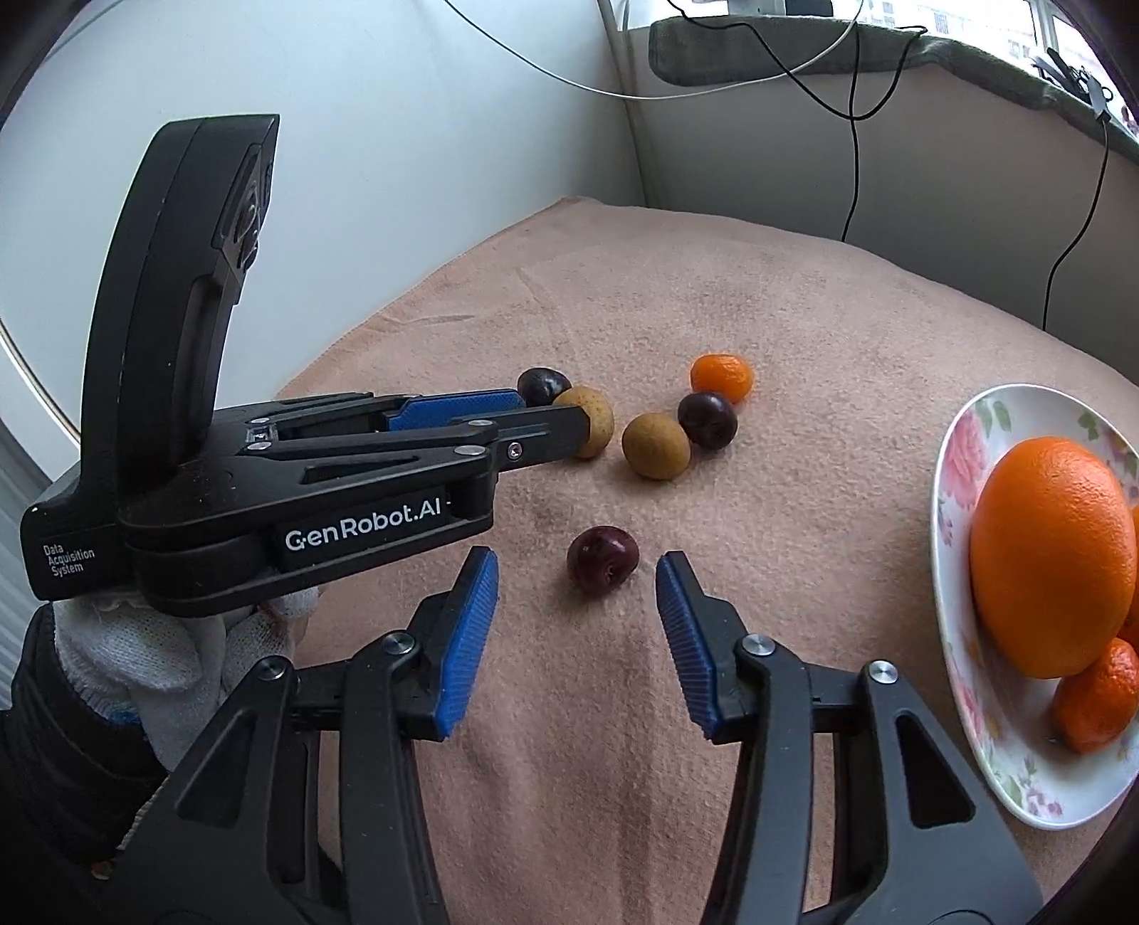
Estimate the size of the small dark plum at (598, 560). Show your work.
True size ~ 2.4 cm
Edge pixels: (575, 584), (627, 532)
Size in pixels = sqrt((627 - 575)**2 + (584 - 532)**2) = 74 px
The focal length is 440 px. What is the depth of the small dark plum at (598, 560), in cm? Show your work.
Distance = focal length * true size / size in pixels = 440 * 2.4 / 74 = 14.3 cm
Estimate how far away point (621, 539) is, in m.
0.139
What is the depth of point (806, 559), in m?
0.133
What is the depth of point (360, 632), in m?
0.152
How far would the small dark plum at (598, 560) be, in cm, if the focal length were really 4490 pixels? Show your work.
Distance = focal length * true size / size in pixels = 4490 * 2.4 / 74 = 145.6 cm
